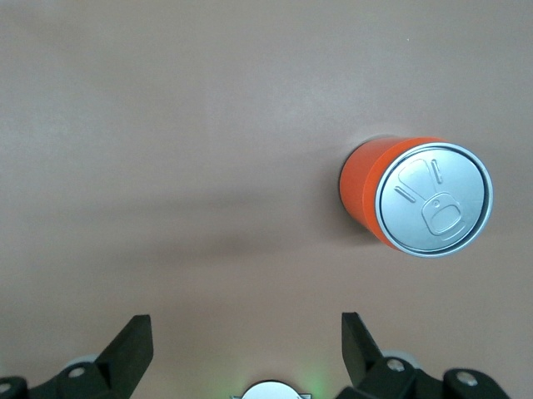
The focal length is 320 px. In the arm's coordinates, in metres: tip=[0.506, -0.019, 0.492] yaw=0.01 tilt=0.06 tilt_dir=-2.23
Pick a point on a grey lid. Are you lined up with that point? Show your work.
Grey lid: pixel (434, 195)
Where the gripper would land: (270, 189)
Offset right in the image ~ 0.234 m
Offset up in the image ~ 0.017 m
Image right, in the arm's axes = (cos(yaw), sin(yaw)) = (cos(0.01), sin(0.01)) = (1.000, 0.010)
Image up, in the arm's axes = (-sin(yaw), cos(yaw)) = (-0.010, 1.000)
Move = offset right * image right + offset up * image up = 0.234 * (1.000, 0.010) + 0.017 * (-0.010, 1.000) = (0.234, 0.019) m
Goal = tip + move = (0.506, -0.019) + (0.234, 0.019) = (0.740, 0.000) m
Length of the move = sqrt(0.234**2 + 0.019**2) = 0.235 m
Lined up (within 0.02 m)? 0.235 >= 0.02, so no
